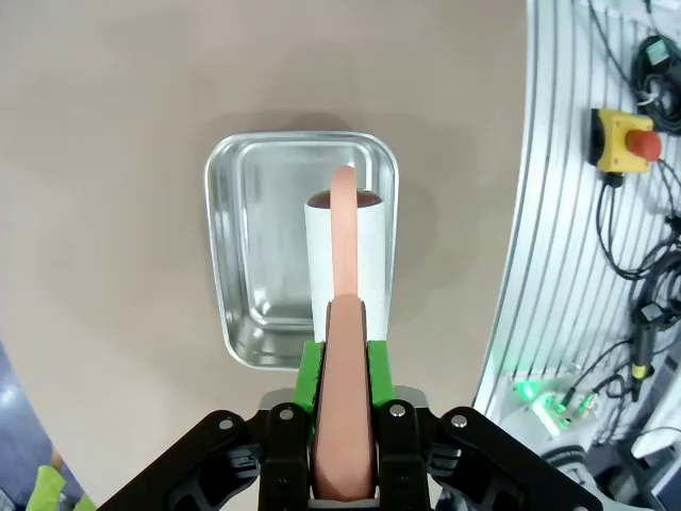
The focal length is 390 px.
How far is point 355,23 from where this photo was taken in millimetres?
252

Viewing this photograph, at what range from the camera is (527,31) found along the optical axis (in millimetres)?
251

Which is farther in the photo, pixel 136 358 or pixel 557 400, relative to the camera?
pixel 557 400

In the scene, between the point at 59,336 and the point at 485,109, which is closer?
the point at 485,109

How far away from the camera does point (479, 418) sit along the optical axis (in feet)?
0.32

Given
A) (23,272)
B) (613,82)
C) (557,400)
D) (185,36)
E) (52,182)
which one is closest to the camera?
(185,36)

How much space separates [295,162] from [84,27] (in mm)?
230

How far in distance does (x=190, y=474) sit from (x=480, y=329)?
1.080ft

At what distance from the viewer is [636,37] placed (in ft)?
1.19

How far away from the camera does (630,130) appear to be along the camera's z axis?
14.14 inches

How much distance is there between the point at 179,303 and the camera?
13.36 inches

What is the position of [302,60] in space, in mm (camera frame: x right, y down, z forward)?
(-28, -151, 262)

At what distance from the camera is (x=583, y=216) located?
1.530 ft

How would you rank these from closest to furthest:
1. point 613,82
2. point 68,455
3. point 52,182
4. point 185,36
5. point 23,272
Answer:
point 185,36, point 52,182, point 23,272, point 613,82, point 68,455

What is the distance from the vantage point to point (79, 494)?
1.47 metres

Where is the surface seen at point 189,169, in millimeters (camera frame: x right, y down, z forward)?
(-122, -74, 292)

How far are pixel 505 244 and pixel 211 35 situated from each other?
30.3 centimetres

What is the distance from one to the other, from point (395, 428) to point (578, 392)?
0.62 meters

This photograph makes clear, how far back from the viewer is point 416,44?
258 mm

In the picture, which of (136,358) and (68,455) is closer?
(136,358)

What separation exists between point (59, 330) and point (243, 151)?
0.984 ft

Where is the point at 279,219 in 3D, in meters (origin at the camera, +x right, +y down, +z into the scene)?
(-0.049, -0.034, 0.310)

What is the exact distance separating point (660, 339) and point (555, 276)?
0.953 feet
